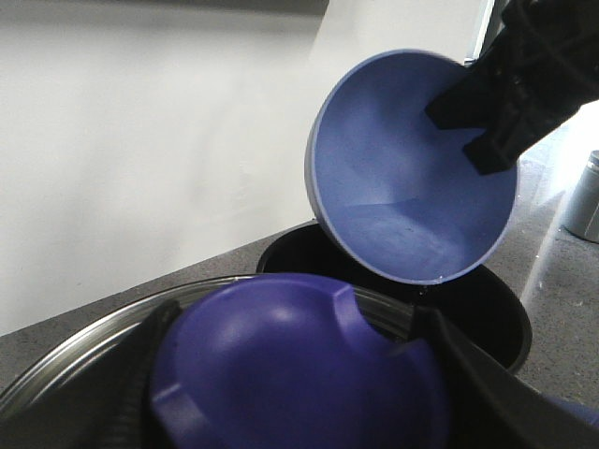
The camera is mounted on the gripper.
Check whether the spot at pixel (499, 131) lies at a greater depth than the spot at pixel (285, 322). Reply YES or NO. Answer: YES
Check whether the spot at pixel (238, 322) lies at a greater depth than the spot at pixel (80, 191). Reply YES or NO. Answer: NO
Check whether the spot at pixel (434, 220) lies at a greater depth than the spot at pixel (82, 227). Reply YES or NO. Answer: NO
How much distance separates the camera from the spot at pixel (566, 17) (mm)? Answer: 255
